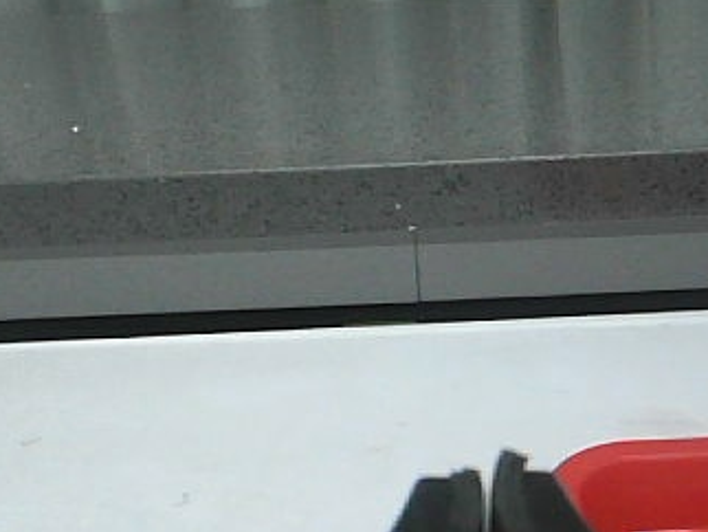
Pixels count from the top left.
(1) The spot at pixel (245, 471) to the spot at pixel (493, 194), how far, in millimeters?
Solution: 208
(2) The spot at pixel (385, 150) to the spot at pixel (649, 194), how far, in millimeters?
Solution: 152
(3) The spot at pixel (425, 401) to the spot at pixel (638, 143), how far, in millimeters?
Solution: 192
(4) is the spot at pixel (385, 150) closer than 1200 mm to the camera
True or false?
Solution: True.
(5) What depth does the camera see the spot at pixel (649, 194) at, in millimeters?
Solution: 588
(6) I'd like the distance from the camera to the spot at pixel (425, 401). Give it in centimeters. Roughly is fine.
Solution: 54
